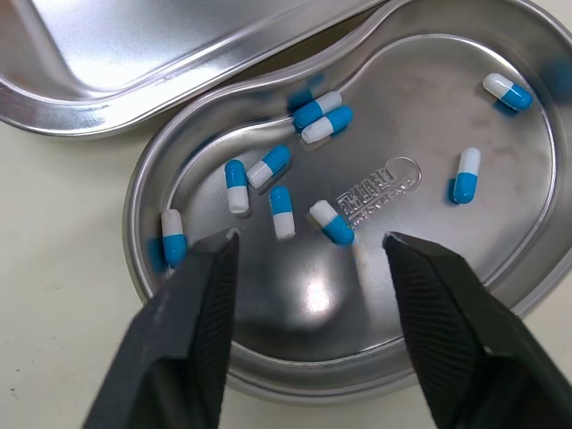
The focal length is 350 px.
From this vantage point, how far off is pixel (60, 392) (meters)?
0.120 meters.
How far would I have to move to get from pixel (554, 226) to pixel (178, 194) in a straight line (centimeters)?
13.8 centimeters.
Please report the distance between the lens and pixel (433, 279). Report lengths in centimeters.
7.5 centimeters.
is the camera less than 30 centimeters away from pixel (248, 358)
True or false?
True.
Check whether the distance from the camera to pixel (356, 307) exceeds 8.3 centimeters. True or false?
True.
